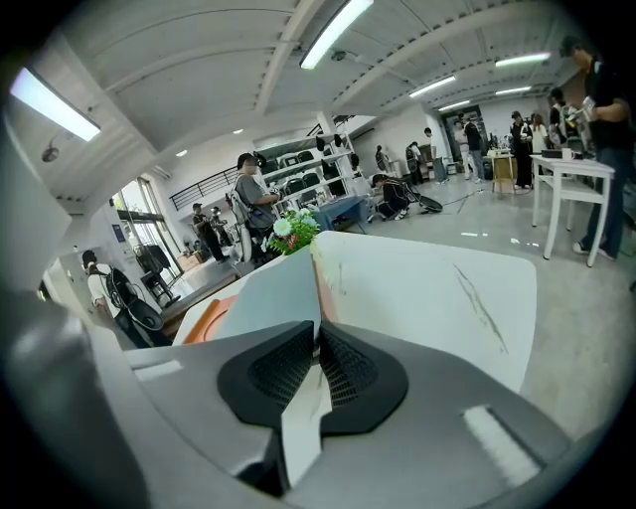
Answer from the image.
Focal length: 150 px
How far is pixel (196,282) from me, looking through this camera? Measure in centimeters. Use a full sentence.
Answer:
The depth of pixel (196,282) is 294 cm.
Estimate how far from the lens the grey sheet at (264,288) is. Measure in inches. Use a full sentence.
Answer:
The distance between the lens and the grey sheet at (264,288) is 9 in.
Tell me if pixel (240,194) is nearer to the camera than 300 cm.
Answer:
Yes
